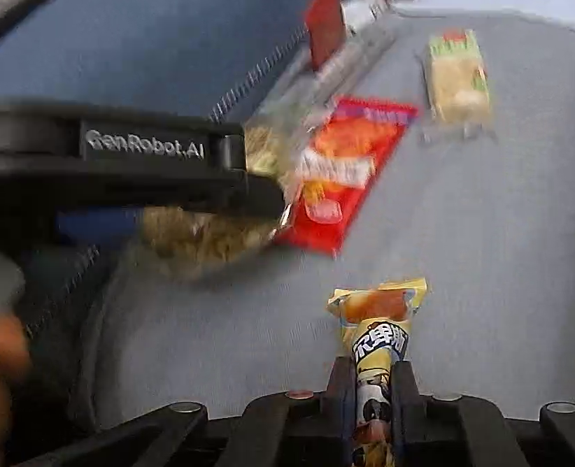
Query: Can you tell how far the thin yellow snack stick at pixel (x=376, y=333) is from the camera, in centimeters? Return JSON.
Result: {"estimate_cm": 14.0}
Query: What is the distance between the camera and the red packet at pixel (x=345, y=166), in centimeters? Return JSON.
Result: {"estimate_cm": 32.2}
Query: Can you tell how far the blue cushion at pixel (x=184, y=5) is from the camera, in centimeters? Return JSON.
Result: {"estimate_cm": 32.5}
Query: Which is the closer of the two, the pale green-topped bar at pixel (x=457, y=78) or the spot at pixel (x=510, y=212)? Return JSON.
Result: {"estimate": "spot at pixel (x=510, y=212)"}
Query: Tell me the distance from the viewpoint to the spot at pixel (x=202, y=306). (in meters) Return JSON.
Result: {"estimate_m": 0.285}
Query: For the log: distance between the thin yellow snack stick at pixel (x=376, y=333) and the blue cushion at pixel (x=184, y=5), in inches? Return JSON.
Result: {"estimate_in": 10.9}
